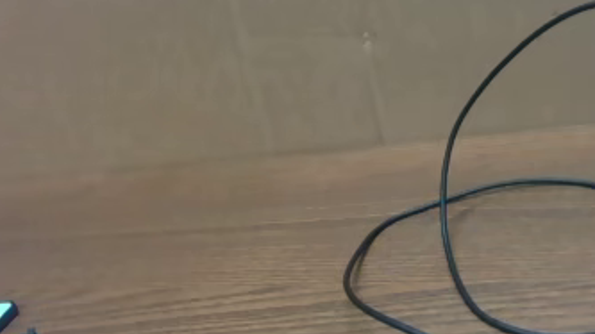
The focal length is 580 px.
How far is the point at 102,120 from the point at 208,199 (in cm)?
22.8

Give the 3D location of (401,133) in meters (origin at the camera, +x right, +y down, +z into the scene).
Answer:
(0.117, -0.038, 0.641)

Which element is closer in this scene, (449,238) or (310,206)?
(449,238)

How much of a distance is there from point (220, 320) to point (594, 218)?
29.2 centimetres

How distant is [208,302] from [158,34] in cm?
35.9

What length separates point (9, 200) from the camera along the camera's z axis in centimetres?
78.8

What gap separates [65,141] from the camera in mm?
809

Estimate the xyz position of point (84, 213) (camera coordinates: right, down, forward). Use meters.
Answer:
(-0.239, 0.053, 0.685)

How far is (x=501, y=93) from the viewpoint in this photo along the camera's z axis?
0.585 m

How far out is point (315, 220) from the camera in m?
0.533

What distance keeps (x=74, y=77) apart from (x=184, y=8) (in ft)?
0.627

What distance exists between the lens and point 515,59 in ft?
1.855

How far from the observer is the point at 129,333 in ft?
1.474

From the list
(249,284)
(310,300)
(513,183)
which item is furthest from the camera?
(513,183)

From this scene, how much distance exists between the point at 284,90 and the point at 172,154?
0.185 metres

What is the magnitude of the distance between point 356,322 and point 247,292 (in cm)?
10.2

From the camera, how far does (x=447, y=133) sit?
622mm

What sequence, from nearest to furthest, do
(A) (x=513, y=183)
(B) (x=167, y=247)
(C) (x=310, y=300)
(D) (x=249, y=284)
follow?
(C) (x=310, y=300)
(D) (x=249, y=284)
(A) (x=513, y=183)
(B) (x=167, y=247)

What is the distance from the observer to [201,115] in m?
0.718

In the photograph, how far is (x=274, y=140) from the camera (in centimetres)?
69.9

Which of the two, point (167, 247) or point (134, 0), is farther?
point (134, 0)

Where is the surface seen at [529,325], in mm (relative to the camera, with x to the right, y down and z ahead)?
(144, 98, 345)

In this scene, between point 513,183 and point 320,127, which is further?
point 320,127
